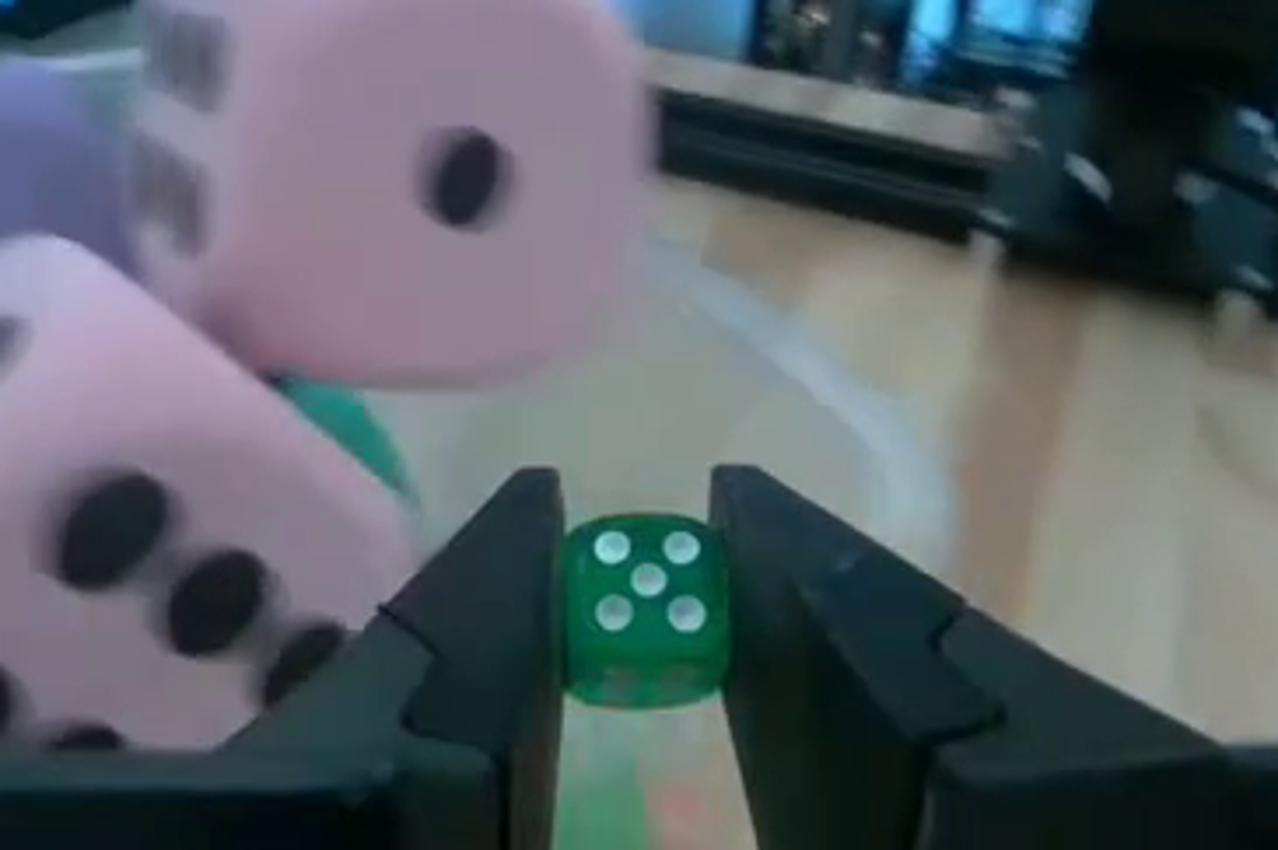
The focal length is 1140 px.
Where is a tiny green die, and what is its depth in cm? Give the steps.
Pixel: (642, 617)
Opposite edges: (646, 515), (646, 708)
Apparent size = 708 - 515 = 193 px
Actual size: about 1.6 cm
Depth = focal length * actual size / apparent size = 1140 * 1.6 / 193 = 9.5 cm
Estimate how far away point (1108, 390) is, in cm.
45.3
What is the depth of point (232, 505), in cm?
15.6
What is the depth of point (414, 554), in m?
0.181
